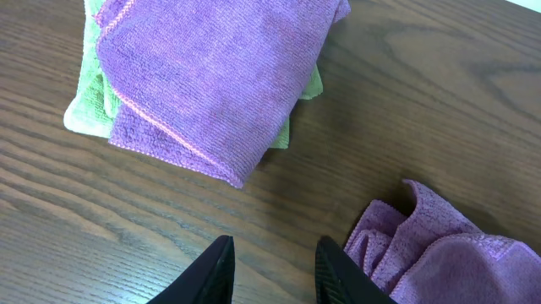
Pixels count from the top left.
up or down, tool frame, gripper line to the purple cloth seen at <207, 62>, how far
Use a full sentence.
To bring the jaws onto the purple cloth seen at <207, 62> vertically in the wrist view, the gripper should travel 48mm up.
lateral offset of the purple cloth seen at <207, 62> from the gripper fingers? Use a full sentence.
The TCP must translate sideways to align with the purple cloth seen at <207, 62>, by 39mm to the left.
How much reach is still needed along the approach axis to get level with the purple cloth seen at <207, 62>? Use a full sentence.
Along the tool axis, the purple cloth seen at <207, 62> sits beyond the tool tip by 104mm.
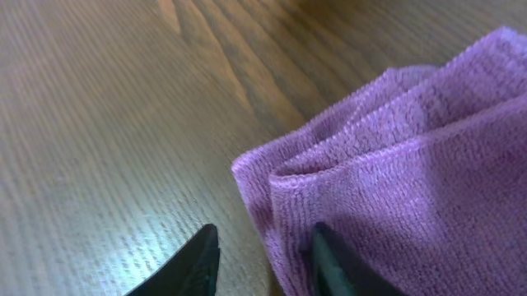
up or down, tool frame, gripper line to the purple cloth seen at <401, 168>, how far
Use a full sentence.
To bring the jaws onto the purple cloth seen at <401, 168> vertically in the wrist view, the gripper should travel 20mm up.
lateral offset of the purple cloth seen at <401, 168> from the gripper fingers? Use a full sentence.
The TCP must translate sideways to align with the purple cloth seen at <401, 168>, by 55mm to the right.
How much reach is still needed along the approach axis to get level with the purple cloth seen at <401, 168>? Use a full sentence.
Along the tool axis, the purple cloth seen at <401, 168> sits beyond the tool tip by 21mm.
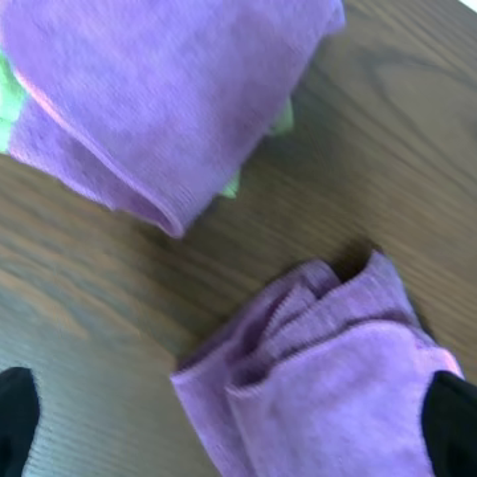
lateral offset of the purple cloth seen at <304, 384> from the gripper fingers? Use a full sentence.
The TCP must translate sideways to align with the purple cloth seen at <304, 384>, by 42mm to the right.
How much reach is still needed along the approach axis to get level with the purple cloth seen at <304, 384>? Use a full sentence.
Along the tool axis, the purple cloth seen at <304, 384> sits beyond the tool tip by 101mm.
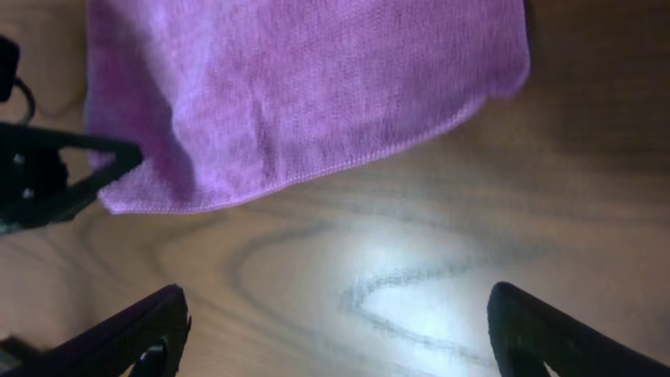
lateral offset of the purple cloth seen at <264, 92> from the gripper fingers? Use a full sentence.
The TCP must translate sideways to align with the purple cloth seen at <264, 92>, by 42mm to the left.
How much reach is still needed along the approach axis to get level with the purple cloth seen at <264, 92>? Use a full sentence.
Along the tool axis, the purple cloth seen at <264, 92> sits beyond the tool tip by 142mm.
